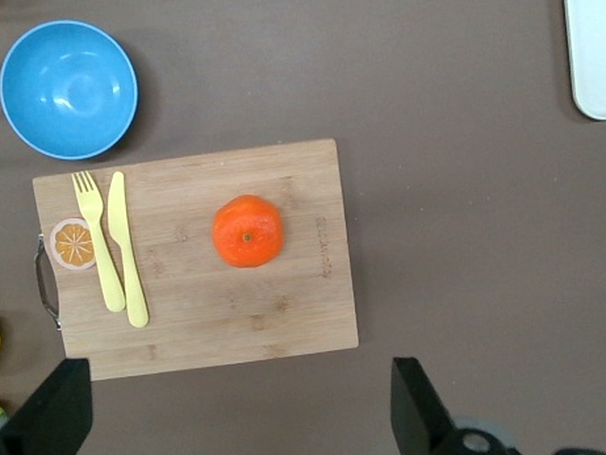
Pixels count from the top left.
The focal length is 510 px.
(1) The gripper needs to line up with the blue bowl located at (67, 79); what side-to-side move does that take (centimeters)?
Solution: 21 cm to the left.
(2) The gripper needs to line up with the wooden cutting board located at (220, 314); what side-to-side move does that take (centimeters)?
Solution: 5 cm to the left.
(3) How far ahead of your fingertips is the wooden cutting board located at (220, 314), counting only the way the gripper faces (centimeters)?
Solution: About 39 cm.
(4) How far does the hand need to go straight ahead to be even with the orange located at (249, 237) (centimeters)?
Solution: About 33 cm.
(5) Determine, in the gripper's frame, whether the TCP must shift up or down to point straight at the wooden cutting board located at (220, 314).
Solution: Down.
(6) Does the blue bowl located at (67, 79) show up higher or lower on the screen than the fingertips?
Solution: Higher.
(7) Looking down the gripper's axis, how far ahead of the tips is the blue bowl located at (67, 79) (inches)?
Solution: About 15 in.
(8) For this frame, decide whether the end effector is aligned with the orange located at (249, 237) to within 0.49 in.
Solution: Nope.
